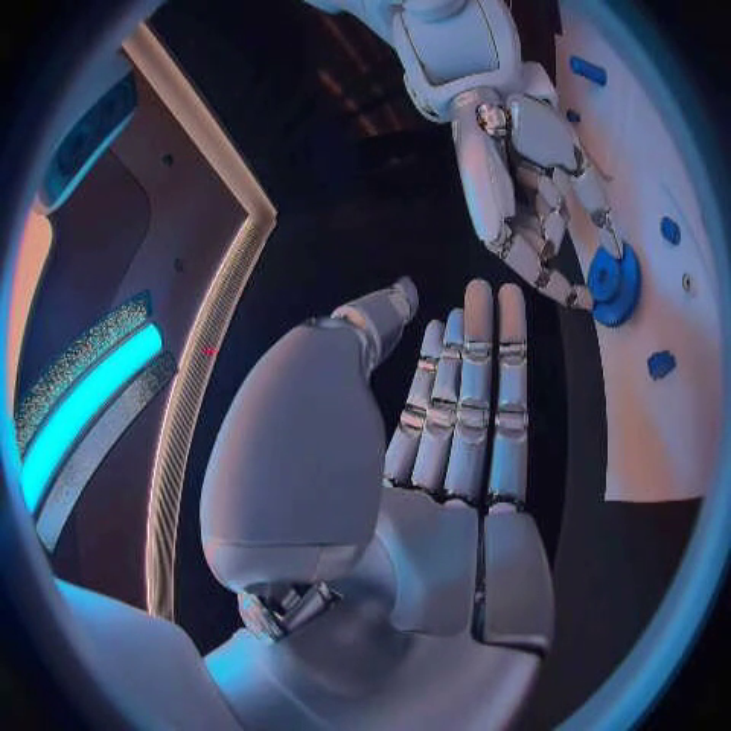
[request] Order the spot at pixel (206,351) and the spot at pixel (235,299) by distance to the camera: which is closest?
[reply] The spot at pixel (206,351)
